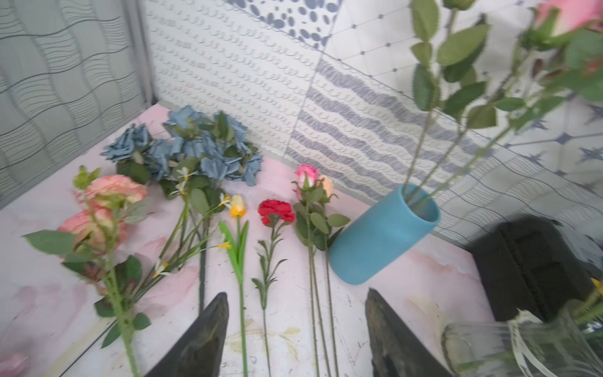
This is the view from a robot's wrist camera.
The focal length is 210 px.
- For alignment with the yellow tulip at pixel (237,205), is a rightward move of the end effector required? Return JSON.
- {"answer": false}
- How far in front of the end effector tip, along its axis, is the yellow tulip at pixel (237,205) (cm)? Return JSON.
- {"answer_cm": 29.1}
